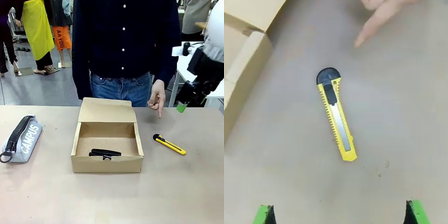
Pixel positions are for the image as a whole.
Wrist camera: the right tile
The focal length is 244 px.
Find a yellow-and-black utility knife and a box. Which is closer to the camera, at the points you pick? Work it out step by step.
Yellow-and-black utility knife: pixel (336, 114), depth ≈ 36.7 cm
Box: pixel (233, 87), depth ≈ 27.4 cm
Comparison: 27.4 < 36.7
Closer to the camera: box
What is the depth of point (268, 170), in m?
0.377
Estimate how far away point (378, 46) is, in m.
0.365
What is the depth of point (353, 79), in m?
0.369
